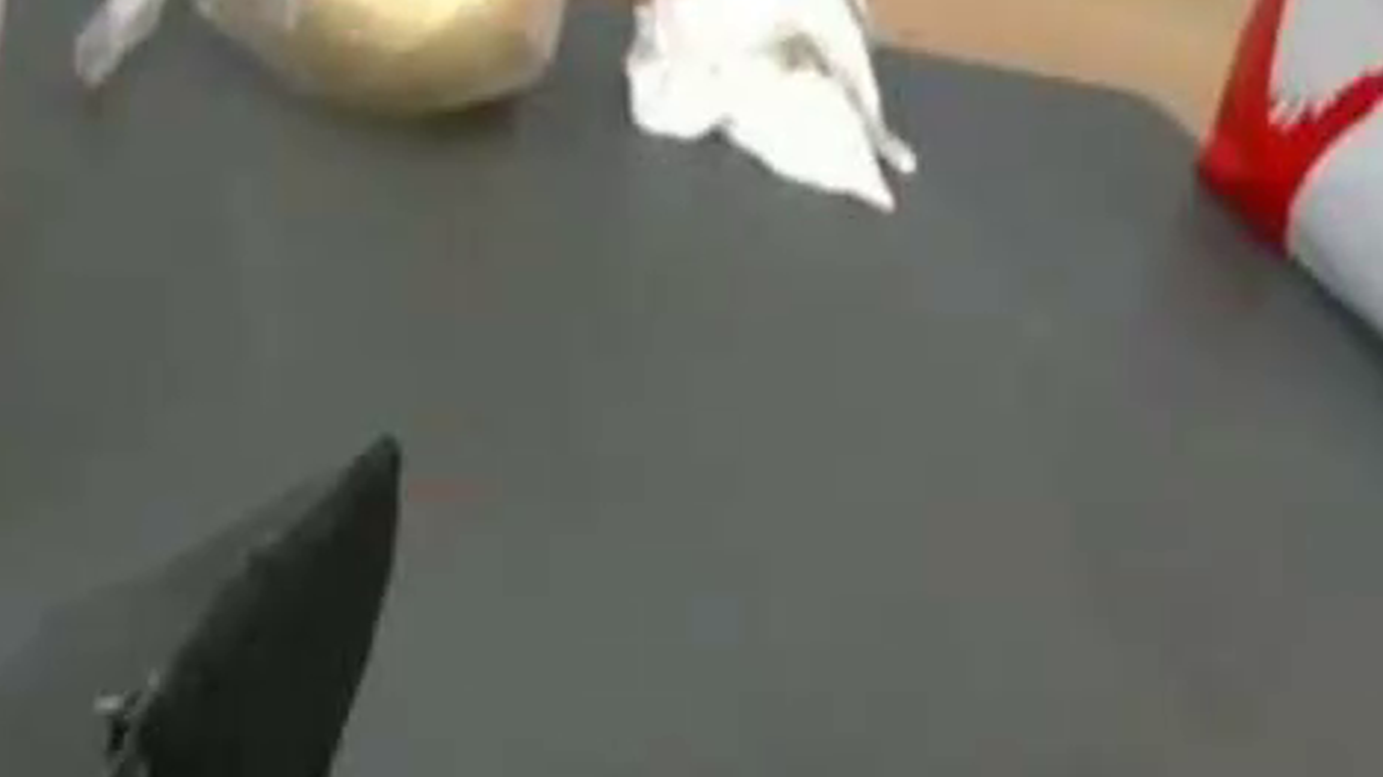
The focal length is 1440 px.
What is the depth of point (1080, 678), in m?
0.298
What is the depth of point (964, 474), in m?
0.346
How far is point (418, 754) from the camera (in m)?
0.231
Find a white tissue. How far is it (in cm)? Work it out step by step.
Location: (749, 48)
Opposite edges: (643, 8), (877, 91)
Apparent span = √((877 − 643)² + (91 − 8)²) = 248 px
Actual span ≈ 8.1 cm
Depth = focal length × actual span ÷ apparent span = 1440 × 8.1 ÷ 248 = 47.0 cm
